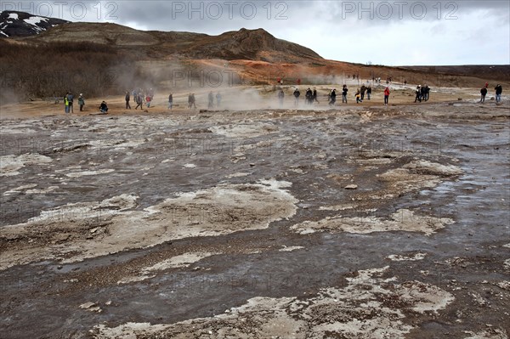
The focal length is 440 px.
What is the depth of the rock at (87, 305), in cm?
509.4
